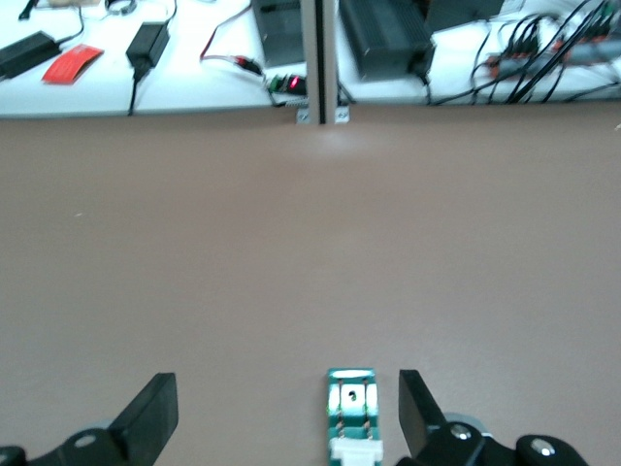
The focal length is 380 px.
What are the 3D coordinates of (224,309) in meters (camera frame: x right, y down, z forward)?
(-0.097, 0.079, 0.410)

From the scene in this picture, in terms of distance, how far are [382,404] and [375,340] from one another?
6.1 centimetres

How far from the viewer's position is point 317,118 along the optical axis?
0.548 meters

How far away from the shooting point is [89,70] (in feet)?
2.183

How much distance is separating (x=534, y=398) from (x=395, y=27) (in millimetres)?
552

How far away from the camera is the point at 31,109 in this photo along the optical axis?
0.614 meters

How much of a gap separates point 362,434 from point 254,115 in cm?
46.0

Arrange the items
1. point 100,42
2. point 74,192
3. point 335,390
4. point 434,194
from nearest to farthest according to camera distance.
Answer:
point 335,390
point 434,194
point 74,192
point 100,42

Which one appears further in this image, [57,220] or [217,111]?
[217,111]

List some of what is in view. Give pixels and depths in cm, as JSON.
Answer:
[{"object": "green load switch", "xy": [351, 411], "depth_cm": 30.8}]

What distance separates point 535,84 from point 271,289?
1.718 ft

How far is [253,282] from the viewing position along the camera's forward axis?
425 millimetres

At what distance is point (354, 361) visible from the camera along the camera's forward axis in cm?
37.4

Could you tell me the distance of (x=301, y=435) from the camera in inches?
13.42

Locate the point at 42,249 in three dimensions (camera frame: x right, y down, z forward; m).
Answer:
(-0.338, 0.015, 0.464)

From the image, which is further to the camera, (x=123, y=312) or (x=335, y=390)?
(x=123, y=312)

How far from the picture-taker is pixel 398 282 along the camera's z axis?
0.417m

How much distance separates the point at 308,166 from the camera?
1.690ft
